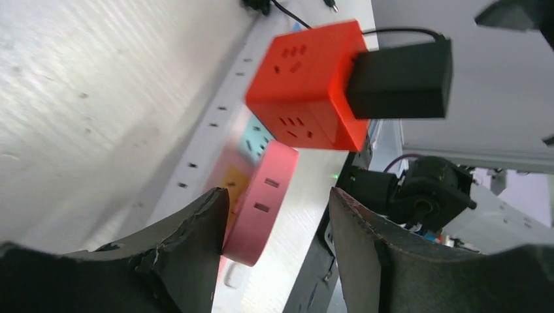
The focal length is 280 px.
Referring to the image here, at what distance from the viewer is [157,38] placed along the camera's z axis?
16.2cm

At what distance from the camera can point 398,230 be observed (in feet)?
0.295

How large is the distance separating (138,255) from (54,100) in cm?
10.0

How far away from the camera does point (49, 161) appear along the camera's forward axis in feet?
0.396

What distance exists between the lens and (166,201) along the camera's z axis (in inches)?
6.64

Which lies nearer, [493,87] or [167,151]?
[167,151]

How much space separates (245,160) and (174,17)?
0.098 metres

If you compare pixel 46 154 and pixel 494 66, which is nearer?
pixel 46 154

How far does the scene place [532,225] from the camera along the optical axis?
0.335m

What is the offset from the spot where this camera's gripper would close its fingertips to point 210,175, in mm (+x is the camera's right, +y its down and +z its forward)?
(-39, -10, 14)

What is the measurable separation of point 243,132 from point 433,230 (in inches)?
11.41

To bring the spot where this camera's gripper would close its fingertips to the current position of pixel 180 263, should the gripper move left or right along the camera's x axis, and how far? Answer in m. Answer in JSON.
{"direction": "left", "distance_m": 0.027}

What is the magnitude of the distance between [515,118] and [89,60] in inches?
28.97

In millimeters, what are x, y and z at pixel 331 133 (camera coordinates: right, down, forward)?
(32, -17, 179)

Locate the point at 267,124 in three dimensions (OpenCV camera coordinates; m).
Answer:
(-0.009, -0.024, 0.193)

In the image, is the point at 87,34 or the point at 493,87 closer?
the point at 87,34

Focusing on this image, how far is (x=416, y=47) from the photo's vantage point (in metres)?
0.154

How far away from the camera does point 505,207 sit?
1.112 ft

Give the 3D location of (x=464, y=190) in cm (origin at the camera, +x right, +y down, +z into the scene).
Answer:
(22.1, 3.6, 33.8)

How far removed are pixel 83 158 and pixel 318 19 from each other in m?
0.274

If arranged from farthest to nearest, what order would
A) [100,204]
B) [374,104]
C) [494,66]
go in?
[494,66] → [374,104] → [100,204]

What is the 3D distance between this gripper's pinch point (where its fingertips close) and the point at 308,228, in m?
0.214

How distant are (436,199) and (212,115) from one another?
28.2cm

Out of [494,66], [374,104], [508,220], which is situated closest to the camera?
[374,104]

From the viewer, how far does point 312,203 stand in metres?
0.354

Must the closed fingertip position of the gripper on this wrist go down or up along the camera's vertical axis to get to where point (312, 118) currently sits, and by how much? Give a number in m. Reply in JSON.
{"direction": "up", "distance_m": 0.044}

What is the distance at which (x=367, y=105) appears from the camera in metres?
0.165
